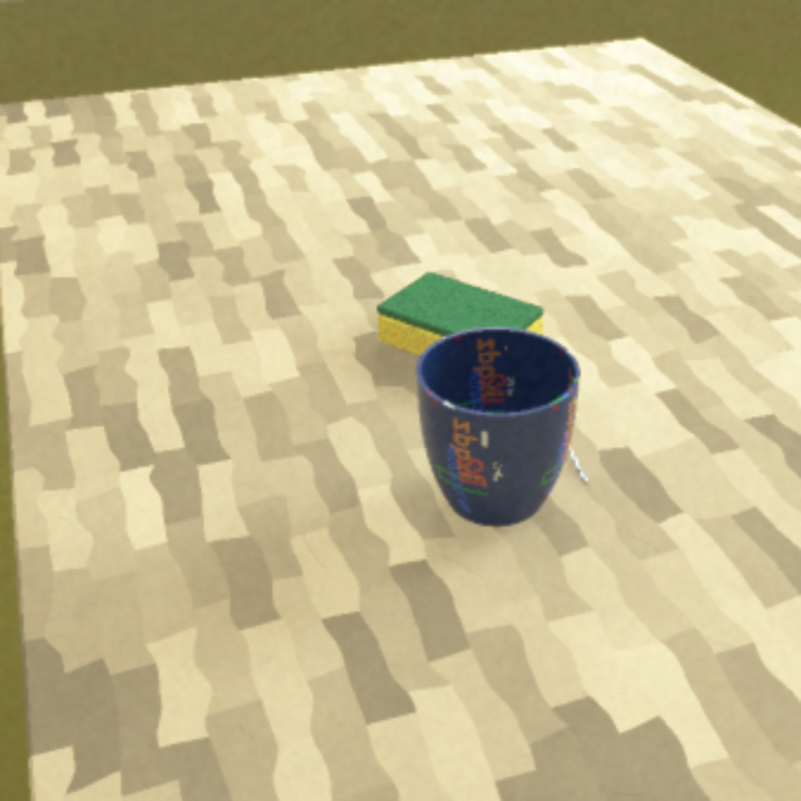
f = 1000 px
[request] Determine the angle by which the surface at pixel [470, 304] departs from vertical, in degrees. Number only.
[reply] 90
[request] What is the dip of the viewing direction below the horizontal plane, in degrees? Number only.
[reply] 34
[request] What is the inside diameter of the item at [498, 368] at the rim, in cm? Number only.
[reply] 7.4
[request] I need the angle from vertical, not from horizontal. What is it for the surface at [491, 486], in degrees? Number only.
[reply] 10
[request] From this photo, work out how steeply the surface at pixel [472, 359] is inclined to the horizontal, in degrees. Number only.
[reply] 88
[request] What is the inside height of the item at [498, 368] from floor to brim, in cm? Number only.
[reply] 7.3
